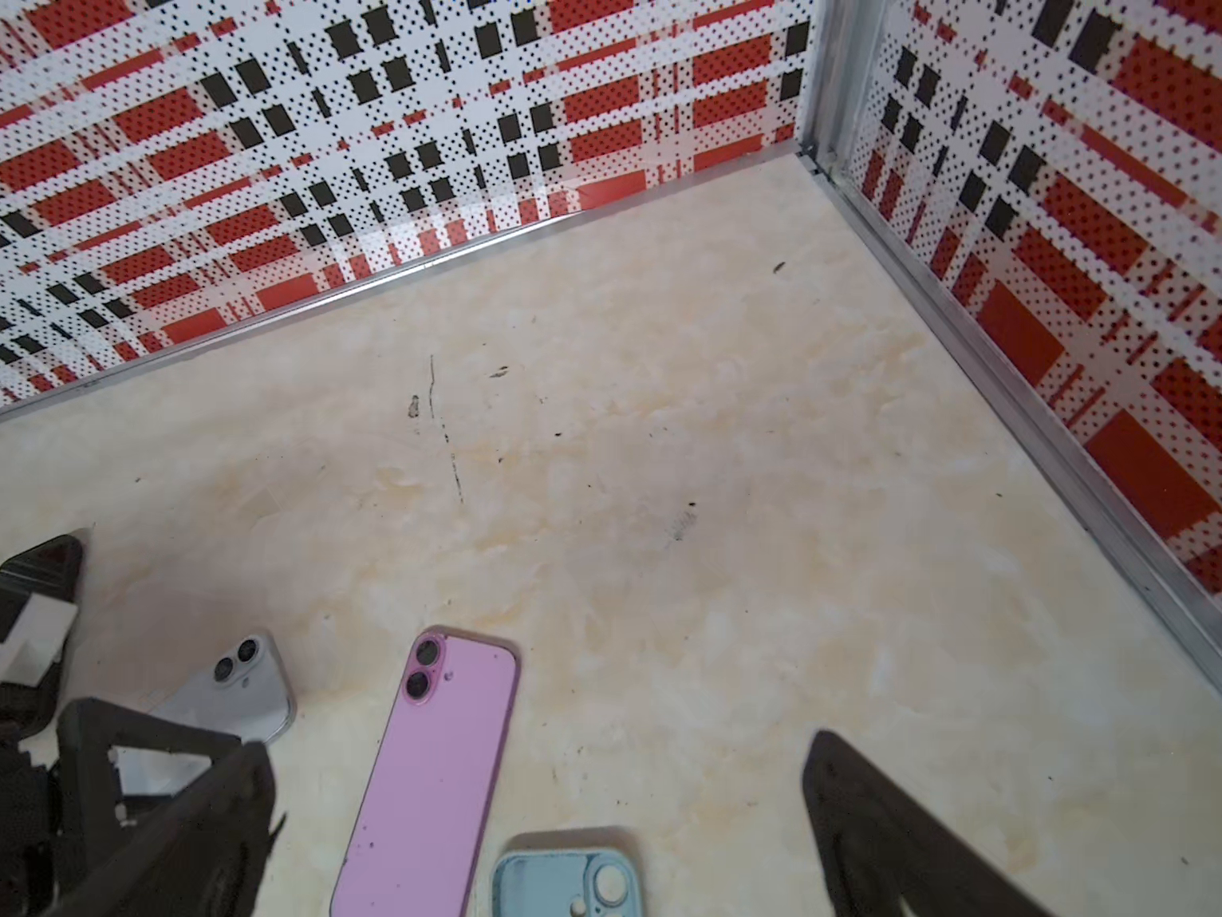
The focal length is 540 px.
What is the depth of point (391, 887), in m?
0.28
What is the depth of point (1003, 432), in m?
0.32
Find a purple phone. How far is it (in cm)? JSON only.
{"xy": [431, 788], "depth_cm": 29.8}
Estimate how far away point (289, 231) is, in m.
0.54
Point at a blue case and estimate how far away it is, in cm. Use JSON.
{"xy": [564, 904], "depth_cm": 25.9}
